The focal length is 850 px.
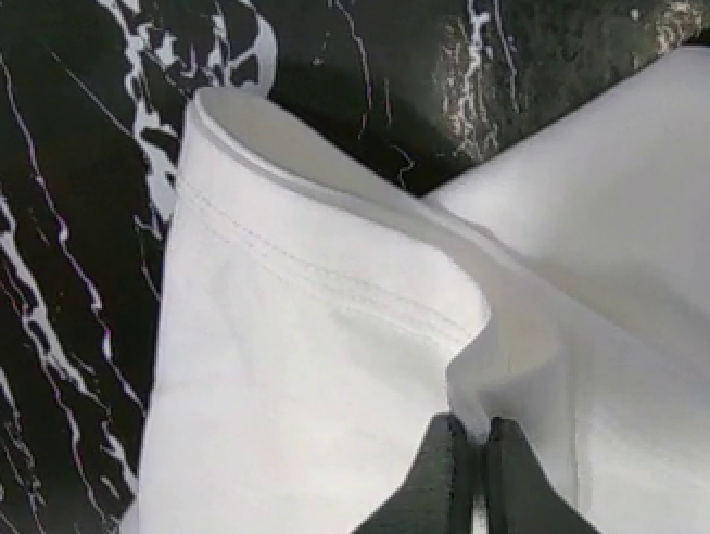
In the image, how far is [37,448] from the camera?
0.374 metres

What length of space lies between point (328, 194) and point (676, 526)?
0.091m

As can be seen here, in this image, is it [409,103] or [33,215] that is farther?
[33,215]

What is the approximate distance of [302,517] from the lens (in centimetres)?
21.4

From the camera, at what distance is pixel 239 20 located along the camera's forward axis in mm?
189

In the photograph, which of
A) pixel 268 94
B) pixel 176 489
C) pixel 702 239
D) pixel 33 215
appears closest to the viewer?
pixel 702 239

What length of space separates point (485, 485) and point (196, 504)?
14.8cm

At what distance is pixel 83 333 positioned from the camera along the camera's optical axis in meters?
0.300

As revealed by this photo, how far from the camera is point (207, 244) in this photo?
196mm

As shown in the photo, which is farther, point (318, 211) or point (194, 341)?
point (194, 341)

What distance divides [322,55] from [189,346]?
0.261 feet

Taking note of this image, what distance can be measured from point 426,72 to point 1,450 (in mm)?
318

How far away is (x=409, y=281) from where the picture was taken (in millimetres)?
162

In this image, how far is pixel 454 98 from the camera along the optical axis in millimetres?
161

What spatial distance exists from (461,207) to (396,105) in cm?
2.7

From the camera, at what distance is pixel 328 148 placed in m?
0.179

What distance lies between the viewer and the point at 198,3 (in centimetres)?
19.4

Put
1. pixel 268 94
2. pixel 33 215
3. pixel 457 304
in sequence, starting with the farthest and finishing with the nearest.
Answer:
pixel 33 215
pixel 268 94
pixel 457 304

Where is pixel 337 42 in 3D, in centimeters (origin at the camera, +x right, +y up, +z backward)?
(-0.3, 4.4, -17.4)

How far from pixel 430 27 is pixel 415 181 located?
3.2 cm

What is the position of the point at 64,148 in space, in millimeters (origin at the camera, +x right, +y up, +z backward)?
(-80, 33, -256)

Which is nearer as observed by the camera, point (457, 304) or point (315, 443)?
point (457, 304)

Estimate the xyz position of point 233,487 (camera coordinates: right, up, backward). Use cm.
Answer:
(-3.1, -5.8, -22.6)
